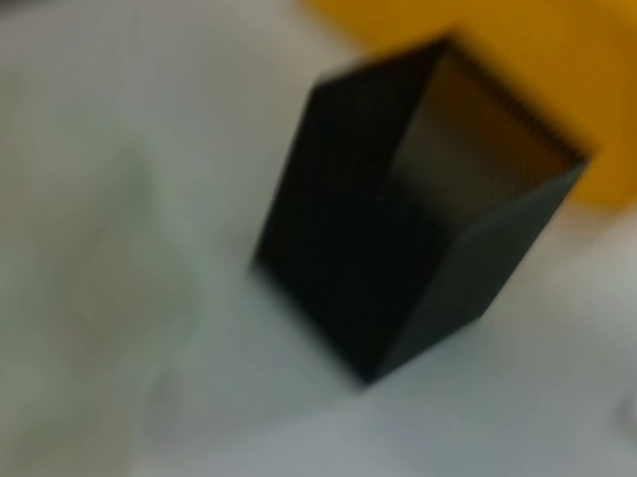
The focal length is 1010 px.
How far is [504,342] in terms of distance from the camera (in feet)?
1.441

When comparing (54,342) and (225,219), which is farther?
(225,219)

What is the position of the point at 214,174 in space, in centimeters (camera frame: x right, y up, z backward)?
(-4.7, 2.9, -45.7)

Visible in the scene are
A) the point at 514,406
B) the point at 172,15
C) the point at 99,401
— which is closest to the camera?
the point at 99,401

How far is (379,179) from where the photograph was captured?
0.345m

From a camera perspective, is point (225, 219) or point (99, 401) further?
point (225, 219)

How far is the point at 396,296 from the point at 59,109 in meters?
0.146

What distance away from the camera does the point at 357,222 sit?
36.3 cm

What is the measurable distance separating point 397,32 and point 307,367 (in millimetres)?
186

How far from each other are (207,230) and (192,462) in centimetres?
10.7

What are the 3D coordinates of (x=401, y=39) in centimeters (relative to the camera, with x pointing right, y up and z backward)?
(4.1, 9.9, -50.0)

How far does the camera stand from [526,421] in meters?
0.417

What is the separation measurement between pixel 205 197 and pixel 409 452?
14.1cm

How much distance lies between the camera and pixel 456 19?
464 mm

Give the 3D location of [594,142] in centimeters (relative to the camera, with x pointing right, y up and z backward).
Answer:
(12.3, 4.3, -45.2)

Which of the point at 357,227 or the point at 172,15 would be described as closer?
the point at 357,227

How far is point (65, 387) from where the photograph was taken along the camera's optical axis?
0.359 meters

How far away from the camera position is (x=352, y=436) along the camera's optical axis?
39.3 centimetres

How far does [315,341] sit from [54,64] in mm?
185

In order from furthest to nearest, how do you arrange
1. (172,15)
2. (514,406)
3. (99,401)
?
(172,15) → (514,406) → (99,401)

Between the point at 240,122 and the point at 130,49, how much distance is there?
68 mm

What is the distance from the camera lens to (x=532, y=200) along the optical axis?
348mm

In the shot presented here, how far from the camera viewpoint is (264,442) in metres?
0.381
